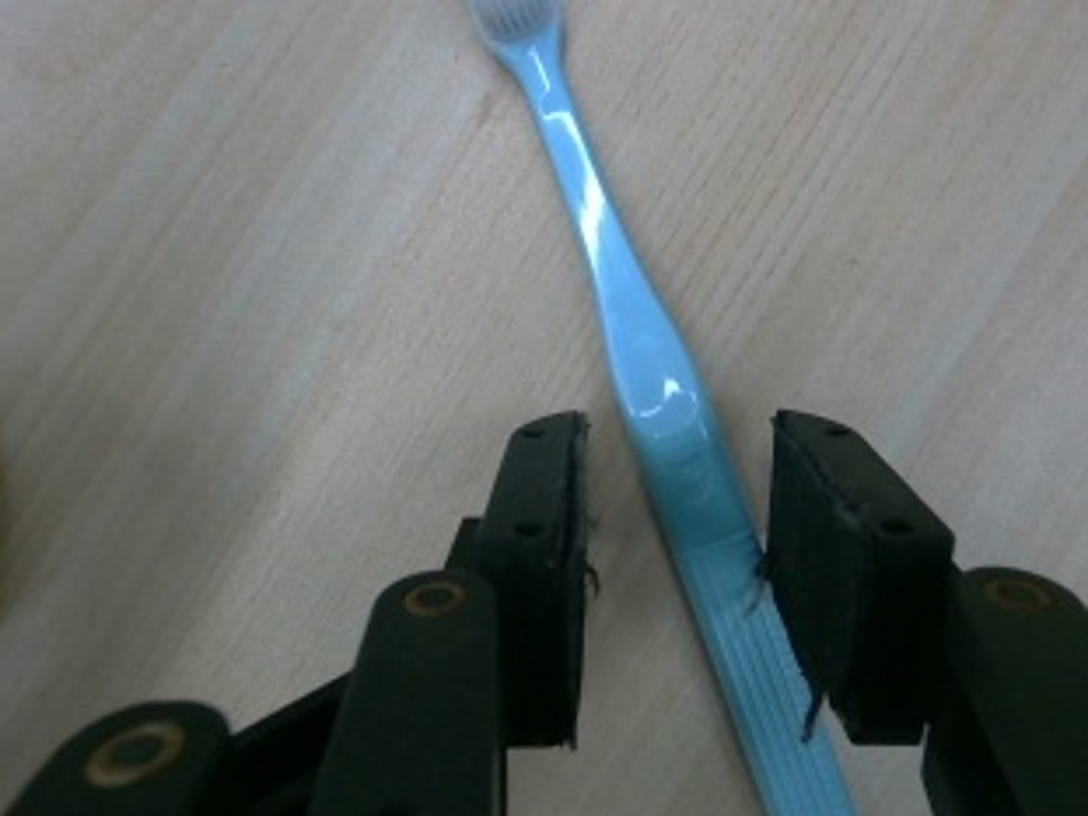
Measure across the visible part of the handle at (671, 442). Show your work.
Real size ≈ 1.1 cm
Endpoints: (641, 454), (720, 425)
Size in the image = sqrt((720 - 641)^2 + (454 - 425)^2) = 84 px
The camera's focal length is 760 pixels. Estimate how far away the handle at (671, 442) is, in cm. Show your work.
Distance from the camera = focal length * real size / size in the image = 760 * 1.1 / 84 = 10.0 cm
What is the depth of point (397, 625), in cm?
6.3
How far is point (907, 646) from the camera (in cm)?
6.7
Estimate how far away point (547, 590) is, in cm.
6.8
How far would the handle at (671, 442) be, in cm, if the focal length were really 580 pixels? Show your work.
Distance from the camera = focal length * real size / size in the image = 580 * 1.1 / 84 = 7.6 cm
